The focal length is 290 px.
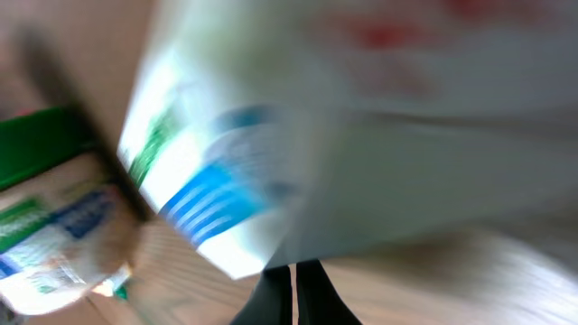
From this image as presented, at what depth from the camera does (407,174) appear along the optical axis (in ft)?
0.219

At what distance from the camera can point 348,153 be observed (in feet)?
0.242

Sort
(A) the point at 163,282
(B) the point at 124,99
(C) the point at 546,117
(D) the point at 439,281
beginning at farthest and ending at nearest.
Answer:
(A) the point at 163,282 > (B) the point at 124,99 > (D) the point at 439,281 > (C) the point at 546,117

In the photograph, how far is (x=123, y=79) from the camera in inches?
4.34

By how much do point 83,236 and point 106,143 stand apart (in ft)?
0.158

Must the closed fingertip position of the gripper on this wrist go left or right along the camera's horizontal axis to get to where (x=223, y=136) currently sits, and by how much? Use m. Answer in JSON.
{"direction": "left", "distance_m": 0.019}

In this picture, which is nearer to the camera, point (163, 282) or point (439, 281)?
point (439, 281)

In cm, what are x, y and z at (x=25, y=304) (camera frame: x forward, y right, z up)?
(12.7, -11.4, -6.3)

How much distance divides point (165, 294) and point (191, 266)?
102 millimetres

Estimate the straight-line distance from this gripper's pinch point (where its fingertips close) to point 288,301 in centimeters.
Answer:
3.1

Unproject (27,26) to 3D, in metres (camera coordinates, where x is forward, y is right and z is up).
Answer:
(0.135, -0.120, 0.062)

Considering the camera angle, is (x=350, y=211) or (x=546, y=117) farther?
(x=350, y=211)

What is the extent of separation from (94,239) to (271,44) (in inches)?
4.87

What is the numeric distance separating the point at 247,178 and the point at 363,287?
0.050m

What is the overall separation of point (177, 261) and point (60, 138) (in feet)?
0.317

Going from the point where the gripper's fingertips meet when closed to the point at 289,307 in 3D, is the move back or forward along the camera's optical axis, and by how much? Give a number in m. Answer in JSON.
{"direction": "back", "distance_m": 0.032}

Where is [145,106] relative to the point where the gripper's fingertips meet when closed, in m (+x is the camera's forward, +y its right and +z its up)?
(0.014, -0.052, 0.055)

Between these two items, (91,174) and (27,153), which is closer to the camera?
(27,153)

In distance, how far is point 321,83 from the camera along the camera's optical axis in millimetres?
68

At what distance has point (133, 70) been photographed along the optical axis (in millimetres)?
104

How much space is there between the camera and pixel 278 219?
0.094 meters

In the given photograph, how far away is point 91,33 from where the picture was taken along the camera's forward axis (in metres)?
0.107

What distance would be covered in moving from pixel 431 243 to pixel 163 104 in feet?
0.301

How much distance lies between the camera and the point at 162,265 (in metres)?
0.210

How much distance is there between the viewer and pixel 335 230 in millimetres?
87

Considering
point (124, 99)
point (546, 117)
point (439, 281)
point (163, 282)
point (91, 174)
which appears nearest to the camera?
point (546, 117)

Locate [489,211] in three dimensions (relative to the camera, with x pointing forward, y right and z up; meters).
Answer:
(0.058, 0.041, -0.010)
